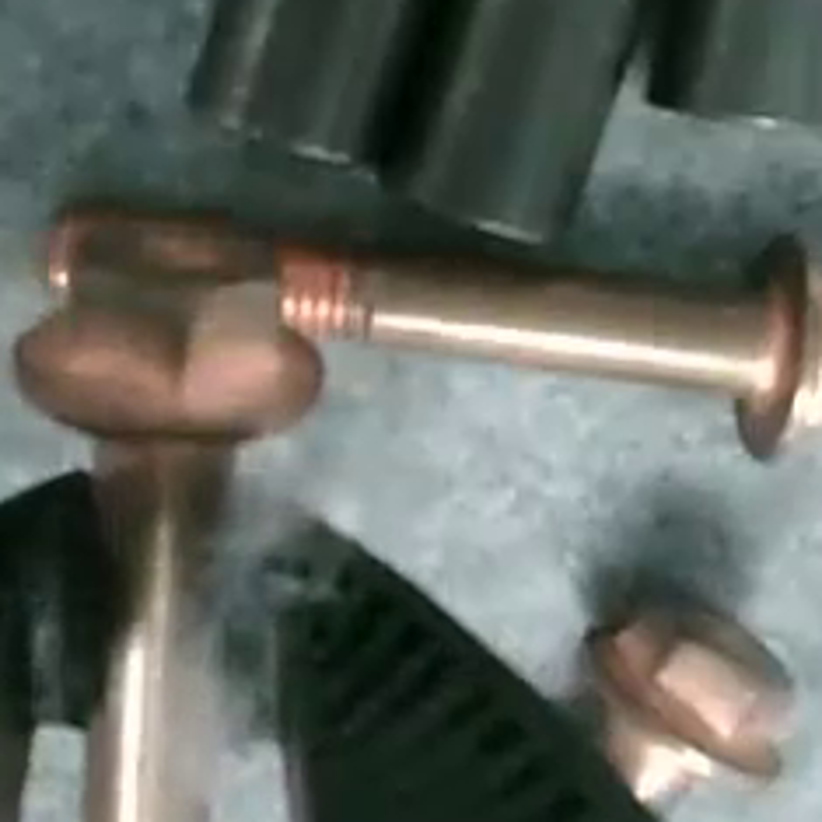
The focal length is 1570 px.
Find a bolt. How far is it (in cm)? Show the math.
Position in the image: (694, 701)
Endpoints: (604, 717), (788, 675)
Size in the image = sqrt((788 - 604)**2 + (717 - 675)**2) = 189 px
Physical size ~ 1.7 cm
Depth = focal length * physical size / size in the image = 1570 * 1.7 / 189 = 14.1 cm
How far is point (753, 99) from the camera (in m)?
0.132
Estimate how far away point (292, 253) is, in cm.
14.1
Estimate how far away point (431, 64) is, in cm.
13.4
